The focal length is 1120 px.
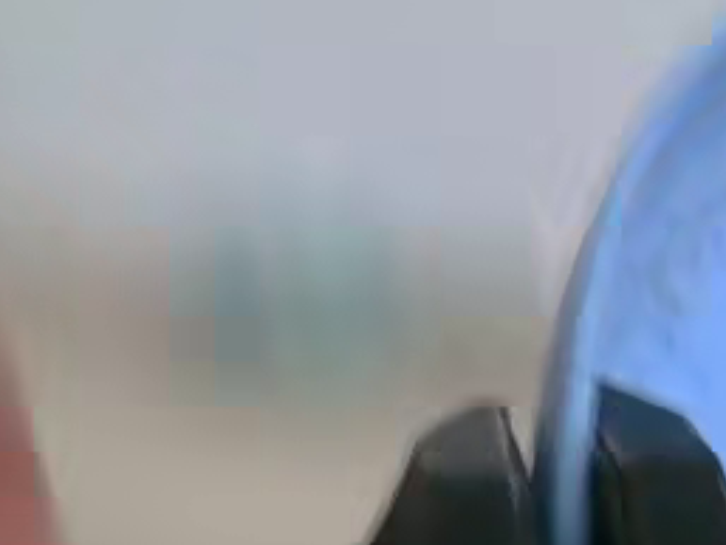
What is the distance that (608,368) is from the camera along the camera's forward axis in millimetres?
116

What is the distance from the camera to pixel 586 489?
0.258 ft

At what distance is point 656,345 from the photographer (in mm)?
121

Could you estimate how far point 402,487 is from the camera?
0.255 feet

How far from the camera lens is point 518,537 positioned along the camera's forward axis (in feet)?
0.231

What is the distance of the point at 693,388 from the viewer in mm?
122

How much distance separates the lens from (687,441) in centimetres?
7.8
